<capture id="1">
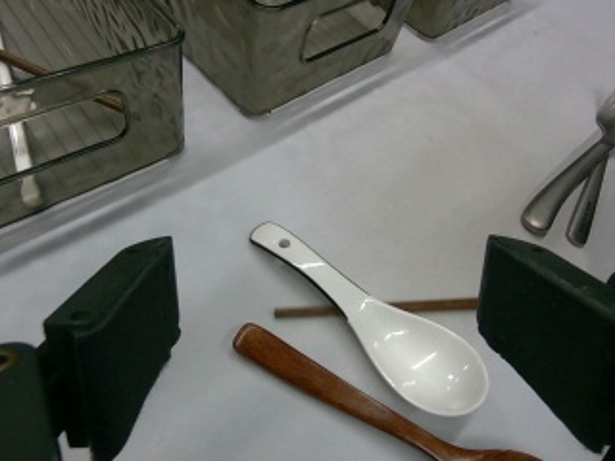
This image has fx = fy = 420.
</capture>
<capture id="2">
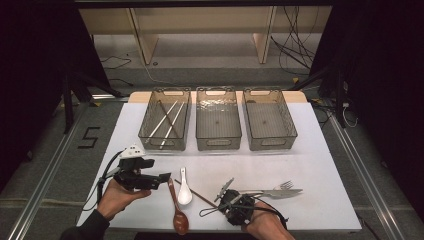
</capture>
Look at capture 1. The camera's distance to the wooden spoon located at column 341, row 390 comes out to 188 millimetres.
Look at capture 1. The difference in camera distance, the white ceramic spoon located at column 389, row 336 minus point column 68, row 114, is -36 millimetres.
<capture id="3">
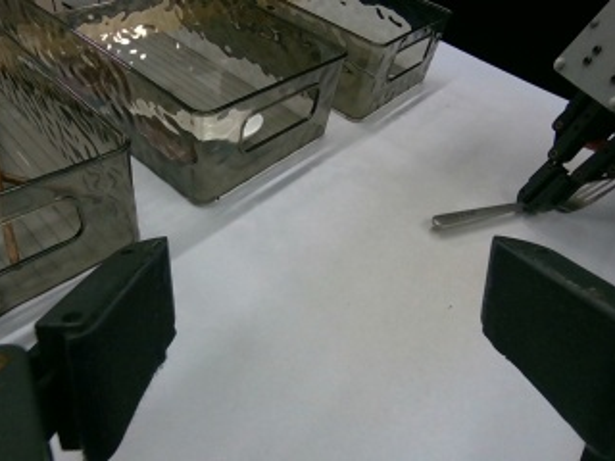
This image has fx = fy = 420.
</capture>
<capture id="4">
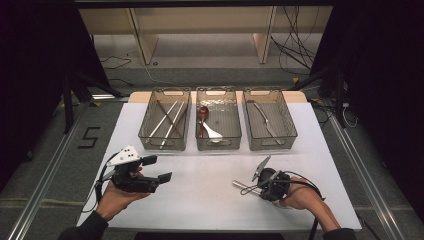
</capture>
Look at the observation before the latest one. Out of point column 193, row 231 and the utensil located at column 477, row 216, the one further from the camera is the utensil located at column 477, row 216.
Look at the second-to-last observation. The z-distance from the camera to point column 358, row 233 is 303 millimetres.
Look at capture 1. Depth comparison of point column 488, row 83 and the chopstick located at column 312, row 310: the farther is point column 488, row 83.
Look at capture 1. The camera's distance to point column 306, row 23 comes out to 232 millimetres.
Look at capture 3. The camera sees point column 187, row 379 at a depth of 209 millimetres.
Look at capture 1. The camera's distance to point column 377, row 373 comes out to 202 millimetres.
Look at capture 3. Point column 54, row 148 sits 294 millimetres from the camera.
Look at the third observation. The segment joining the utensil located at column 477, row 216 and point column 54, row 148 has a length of 322 millimetres.
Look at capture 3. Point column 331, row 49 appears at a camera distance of 330 millimetres.
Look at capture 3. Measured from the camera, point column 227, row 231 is 280 millimetres away.
